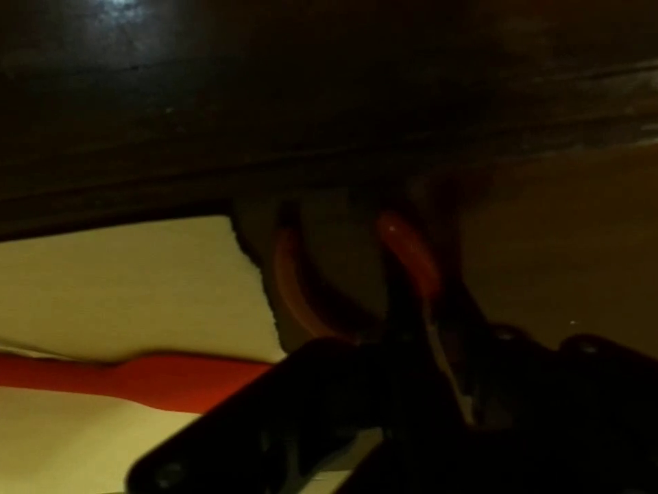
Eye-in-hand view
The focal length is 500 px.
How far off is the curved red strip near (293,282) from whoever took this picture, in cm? About 15.6 centimeters
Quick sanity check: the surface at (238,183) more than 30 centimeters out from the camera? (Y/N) N
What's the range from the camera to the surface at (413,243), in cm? About 14.7 centimeters
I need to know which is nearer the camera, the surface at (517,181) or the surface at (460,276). The surface at (517,181)
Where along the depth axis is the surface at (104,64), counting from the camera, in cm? About 12.1 centimeters
